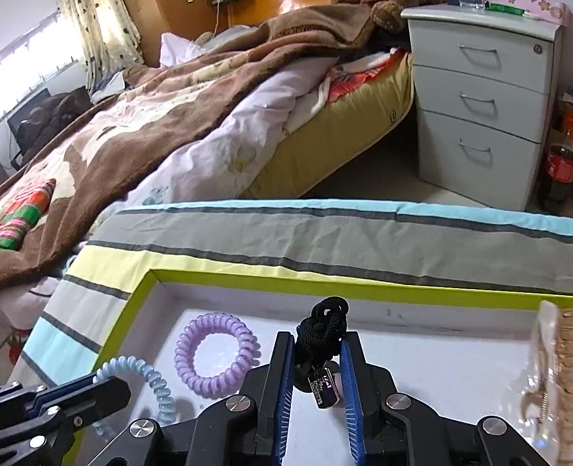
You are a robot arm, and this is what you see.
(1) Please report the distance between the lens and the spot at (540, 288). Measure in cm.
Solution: 14.4 cm
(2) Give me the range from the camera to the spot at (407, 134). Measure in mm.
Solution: 988 mm
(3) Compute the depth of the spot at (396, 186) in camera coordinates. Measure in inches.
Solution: 39.5 in
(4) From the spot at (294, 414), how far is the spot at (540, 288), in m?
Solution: 0.163 m
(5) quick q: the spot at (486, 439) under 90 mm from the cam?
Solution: Yes
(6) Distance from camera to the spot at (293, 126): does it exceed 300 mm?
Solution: Yes
